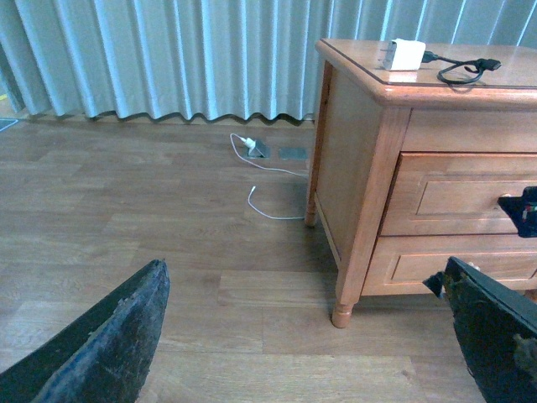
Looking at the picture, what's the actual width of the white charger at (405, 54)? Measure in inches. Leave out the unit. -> 2.0
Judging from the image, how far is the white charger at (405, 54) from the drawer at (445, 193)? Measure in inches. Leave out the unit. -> 8.4
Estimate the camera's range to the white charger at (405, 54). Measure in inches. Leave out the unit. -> 17.6
